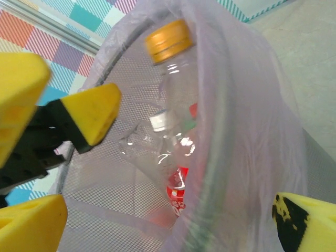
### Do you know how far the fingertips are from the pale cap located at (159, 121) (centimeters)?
The pale cap located at (159, 121) is 19.9 cm away.

